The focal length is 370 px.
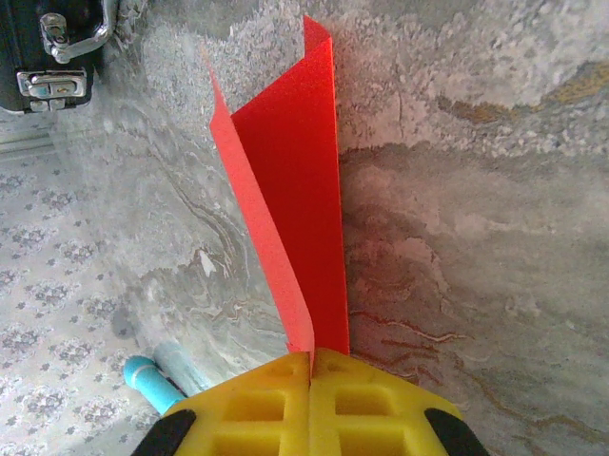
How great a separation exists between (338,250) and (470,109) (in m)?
0.06

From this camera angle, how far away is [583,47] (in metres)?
0.06

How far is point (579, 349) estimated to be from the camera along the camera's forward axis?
76mm

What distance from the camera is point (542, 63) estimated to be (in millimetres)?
65

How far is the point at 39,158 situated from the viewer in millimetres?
719

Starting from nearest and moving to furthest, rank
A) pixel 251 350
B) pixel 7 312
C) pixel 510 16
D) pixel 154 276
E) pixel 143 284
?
pixel 510 16 → pixel 251 350 → pixel 154 276 → pixel 143 284 → pixel 7 312

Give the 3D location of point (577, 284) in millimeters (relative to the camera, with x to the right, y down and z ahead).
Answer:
(54, 11, 73)

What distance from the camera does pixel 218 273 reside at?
228mm

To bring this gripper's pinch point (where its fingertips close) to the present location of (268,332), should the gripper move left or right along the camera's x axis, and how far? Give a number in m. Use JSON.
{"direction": "left", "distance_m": 0.021}

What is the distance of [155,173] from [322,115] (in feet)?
0.63

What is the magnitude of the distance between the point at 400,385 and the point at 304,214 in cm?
6.4

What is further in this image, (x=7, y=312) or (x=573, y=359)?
(x=7, y=312)

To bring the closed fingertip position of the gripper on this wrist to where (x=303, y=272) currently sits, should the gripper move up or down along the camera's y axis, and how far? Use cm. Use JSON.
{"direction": "up", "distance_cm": 2.0}

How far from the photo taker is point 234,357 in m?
0.26

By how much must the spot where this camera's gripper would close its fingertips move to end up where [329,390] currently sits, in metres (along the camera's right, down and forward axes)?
(0.003, -0.005, -0.023)

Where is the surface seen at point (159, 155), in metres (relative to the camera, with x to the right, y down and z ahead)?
(-0.096, -0.048, 0.243)

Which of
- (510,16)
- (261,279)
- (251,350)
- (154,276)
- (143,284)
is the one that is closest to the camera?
(510,16)

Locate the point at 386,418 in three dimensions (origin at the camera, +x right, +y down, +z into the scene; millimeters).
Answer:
(13, 32, 61)

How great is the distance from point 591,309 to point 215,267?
0.19 meters

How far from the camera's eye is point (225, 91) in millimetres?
152

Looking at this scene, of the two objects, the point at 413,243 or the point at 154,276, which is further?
the point at 154,276

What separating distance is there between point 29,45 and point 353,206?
232 mm

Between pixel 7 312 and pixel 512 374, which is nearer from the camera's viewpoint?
pixel 512 374

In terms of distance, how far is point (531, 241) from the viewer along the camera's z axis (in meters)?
0.08

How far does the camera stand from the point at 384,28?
0.09m

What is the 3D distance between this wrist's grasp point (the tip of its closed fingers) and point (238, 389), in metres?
0.03

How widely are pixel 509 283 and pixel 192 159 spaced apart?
167mm
